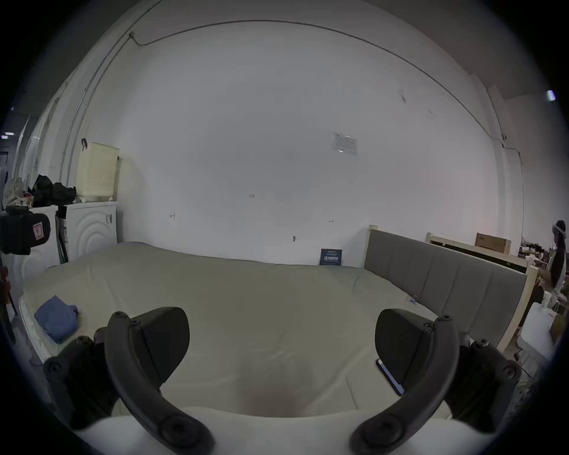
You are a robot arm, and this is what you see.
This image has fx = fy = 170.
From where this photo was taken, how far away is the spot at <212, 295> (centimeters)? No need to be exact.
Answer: 63 centimeters, roughly.
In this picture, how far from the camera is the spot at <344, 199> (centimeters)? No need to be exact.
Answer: 125 centimeters, roughly.
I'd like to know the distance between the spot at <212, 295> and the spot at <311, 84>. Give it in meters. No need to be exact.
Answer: 1.68 meters or so.
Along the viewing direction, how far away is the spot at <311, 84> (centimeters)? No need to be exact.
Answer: Maybe 110 centimeters.
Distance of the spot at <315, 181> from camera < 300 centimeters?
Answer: yes
